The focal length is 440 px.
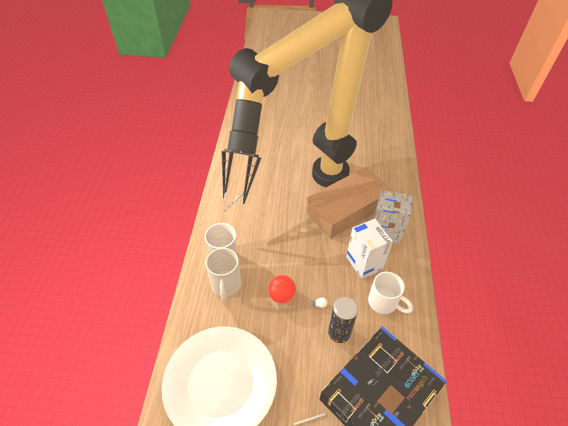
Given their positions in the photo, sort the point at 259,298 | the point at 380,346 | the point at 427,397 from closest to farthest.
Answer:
the point at 427,397, the point at 380,346, the point at 259,298

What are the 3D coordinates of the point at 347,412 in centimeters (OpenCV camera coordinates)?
(12.5, 39.3, 86.6)

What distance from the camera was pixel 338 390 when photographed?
0.891m

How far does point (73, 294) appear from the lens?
6.665 feet

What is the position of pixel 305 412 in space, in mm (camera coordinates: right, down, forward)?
(45, 419, 921)

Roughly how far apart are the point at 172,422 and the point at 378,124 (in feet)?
3.593

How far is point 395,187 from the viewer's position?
131.8cm

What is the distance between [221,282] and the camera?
1.009 meters

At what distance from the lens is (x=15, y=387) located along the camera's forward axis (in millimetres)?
1770

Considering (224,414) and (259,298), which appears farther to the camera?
(259,298)

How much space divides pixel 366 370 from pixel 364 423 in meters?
0.103

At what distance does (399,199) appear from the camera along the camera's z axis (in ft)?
3.668

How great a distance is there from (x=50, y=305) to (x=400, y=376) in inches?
66.83

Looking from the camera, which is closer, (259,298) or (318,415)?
(318,415)

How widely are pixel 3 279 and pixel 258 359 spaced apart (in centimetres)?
167.8

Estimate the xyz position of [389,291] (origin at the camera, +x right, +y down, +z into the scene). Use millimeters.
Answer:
(263, 196, 1096)

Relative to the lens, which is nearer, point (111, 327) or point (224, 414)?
point (224, 414)

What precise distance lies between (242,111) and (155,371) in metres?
0.631

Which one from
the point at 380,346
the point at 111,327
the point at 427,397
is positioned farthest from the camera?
the point at 111,327

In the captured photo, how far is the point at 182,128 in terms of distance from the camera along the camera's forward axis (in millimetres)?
2755

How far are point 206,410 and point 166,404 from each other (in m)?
0.083

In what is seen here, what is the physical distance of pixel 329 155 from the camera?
1.219 metres

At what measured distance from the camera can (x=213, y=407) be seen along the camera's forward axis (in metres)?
0.922
